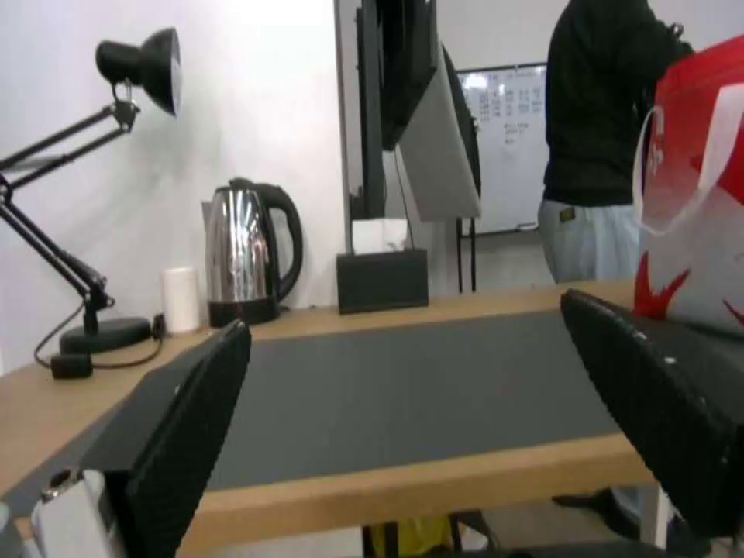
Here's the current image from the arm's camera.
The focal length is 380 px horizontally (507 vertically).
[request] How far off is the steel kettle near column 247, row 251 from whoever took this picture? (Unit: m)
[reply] about 0.757 m
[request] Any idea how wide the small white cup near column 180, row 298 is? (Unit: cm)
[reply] about 6.3 cm
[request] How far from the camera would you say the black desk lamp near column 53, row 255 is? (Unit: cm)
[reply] about 66.3 cm
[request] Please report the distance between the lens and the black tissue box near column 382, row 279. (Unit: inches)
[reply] about 31.7 in
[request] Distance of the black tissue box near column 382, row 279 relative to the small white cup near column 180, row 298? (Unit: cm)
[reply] about 39.6 cm
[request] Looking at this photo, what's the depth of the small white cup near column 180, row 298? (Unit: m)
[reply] about 0.711 m
